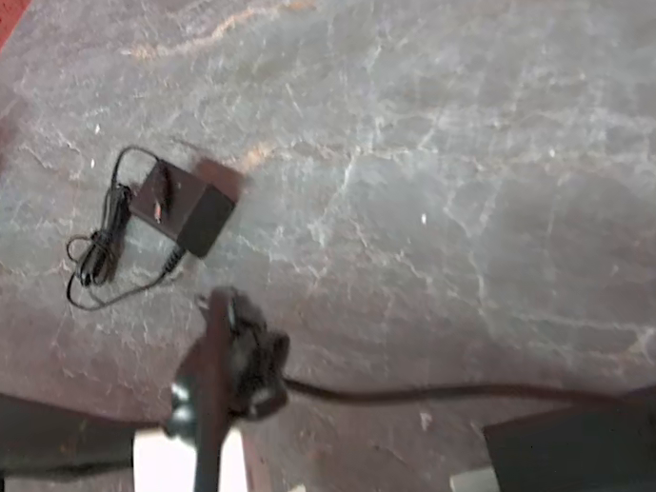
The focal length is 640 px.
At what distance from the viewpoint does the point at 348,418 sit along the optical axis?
274mm

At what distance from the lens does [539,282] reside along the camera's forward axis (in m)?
0.264

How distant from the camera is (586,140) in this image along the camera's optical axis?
0.278 m

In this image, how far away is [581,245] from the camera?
0.263 meters

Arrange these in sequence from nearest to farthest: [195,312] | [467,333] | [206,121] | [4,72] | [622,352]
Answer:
[622,352] < [467,333] < [195,312] < [206,121] < [4,72]

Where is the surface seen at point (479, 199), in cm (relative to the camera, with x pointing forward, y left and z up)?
(28.8, -5.8, 1.9)

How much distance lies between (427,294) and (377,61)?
0.415 feet

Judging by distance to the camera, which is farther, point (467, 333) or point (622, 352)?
point (467, 333)

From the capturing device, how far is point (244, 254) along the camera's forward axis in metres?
0.333

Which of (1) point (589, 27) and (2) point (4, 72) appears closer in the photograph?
(1) point (589, 27)

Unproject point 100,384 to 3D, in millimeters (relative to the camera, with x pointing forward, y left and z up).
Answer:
(343, 128, -73)

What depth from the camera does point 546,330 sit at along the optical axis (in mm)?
257

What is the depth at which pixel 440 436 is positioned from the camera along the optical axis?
0.257 m

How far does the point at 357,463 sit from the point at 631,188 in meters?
0.138

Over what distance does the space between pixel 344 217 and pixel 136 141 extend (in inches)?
7.00

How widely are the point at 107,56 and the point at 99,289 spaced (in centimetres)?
19.8

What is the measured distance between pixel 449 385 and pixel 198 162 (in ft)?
0.632

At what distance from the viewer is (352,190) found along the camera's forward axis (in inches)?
12.55

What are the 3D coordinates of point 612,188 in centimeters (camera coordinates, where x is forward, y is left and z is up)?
(26.6, -9.9, 2.1)

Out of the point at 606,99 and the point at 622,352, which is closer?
the point at 622,352

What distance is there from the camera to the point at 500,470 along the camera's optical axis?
0.216 meters

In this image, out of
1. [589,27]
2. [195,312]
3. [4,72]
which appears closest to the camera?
[589,27]

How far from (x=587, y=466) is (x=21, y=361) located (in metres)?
0.318
